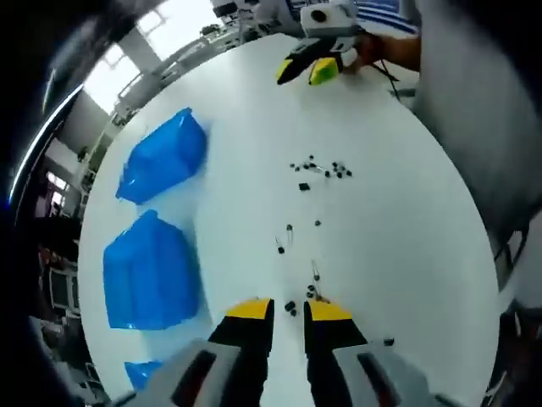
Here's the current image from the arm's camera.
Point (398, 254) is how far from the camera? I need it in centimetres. 13.0 cm.
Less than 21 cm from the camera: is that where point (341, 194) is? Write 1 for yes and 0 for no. 1
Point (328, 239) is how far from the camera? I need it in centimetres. 15.2 cm.
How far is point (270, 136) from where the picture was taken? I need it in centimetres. 21.1 cm.
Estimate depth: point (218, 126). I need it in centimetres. 25.3 cm.
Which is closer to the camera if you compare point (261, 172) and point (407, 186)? Point (407, 186).
